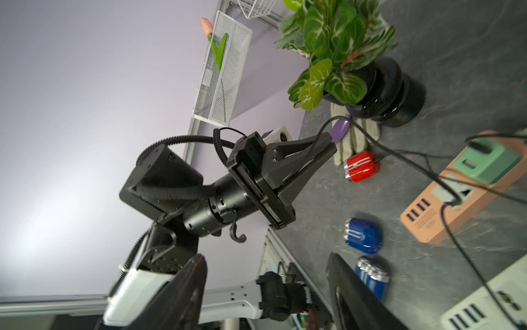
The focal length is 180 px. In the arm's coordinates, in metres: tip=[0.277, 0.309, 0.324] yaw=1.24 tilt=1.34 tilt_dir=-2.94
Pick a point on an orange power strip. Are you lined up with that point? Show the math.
Orange power strip: at (420, 217)
Going straight down, the gripper lands at: (522, 274)
Offset right in the picture ≈ -0.061 m
Offset up in the picture ≈ 0.070 m
Picture right, in the arm's axes = (cos(yaw), sin(yaw)) = (cos(1.24), sin(1.24)) = (0.325, 0.946)
Picture up, in the arm's axes = (-sin(yaw), cos(yaw)) = (-0.946, 0.325)
Move = offset right × picture right + offset up × picture up = -0.061 × (0.325, 0.946) + 0.070 × (-0.946, 0.325) = (-0.086, -0.035) m
New position = tip + move = (0.277, 0.309) + (-0.086, -0.035) = (0.191, 0.274) m
Length of the move = √((-0.086)² + (-0.035)²) = 0.093 m
Lined up (within 0.02 m)? 0.093 ≥ 0.02, so no
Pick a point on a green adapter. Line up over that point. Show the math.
Green adapter: at (484, 163)
Going straight down, the gripper lands at: (522, 274)
Offset right in the picture ≈ 0.038 m (measured in the arm's xy plane; from this camera angle, the point appears left of the landing spot)
Offset up in the picture ≈ 0.095 m
Picture right, in the arm's axes = (cos(yaw), sin(yaw)) = (cos(1.24), sin(1.24)) = (0.325, 0.946)
Picture up, in the arm's axes = (-sin(yaw), cos(yaw)) = (-0.946, 0.325)
Move = offset right × picture right + offset up × picture up = 0.038 × (0.325, 0.946) + 0.095 × (-0.946, 0.325) = (-0.078, 0.067) m
New position = tip + move = (0.277, 0.309) + (-0.078, 0.067) = (0.199, 0.376) m
Length of the move = √((-0.078)² + 0.067²) = 0.103 m
Lined up to begin with (within 0.02 m)? 0.103 ≥ 0.02, so no
